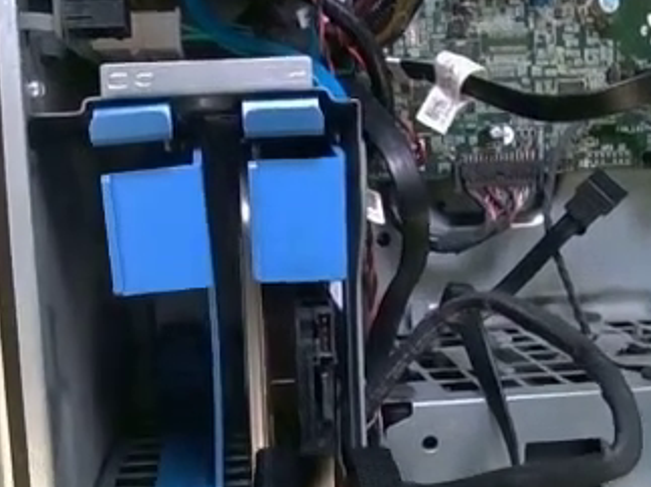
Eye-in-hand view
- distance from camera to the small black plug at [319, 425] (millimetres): 178
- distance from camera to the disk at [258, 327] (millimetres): 175
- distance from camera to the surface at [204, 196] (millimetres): 168
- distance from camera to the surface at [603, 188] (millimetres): 292
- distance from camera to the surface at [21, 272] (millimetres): 150
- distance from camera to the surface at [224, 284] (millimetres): 179
